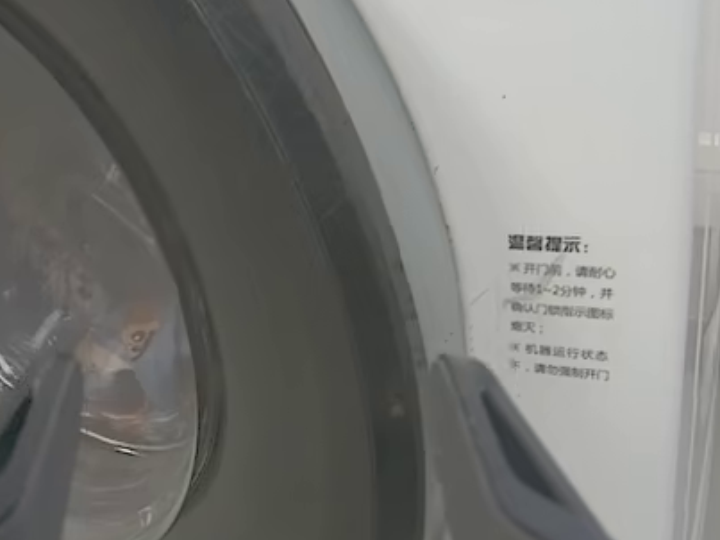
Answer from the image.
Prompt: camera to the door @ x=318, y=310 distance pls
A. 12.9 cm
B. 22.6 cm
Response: B.

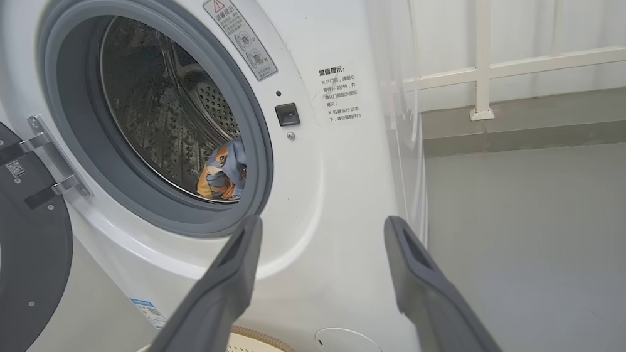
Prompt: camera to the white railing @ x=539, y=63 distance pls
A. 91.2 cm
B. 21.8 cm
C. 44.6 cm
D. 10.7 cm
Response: A.

